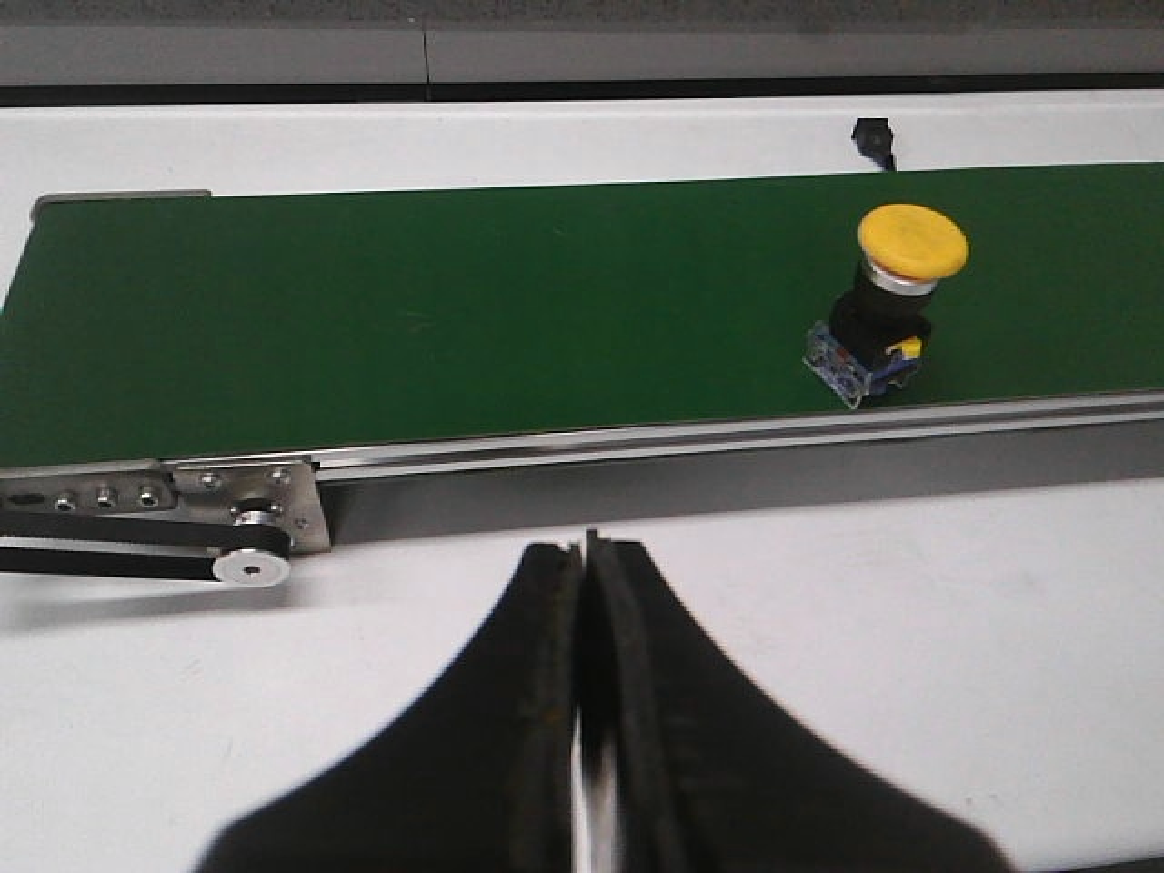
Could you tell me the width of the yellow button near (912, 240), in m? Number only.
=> 0.038
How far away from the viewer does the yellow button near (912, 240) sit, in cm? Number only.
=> 32.3
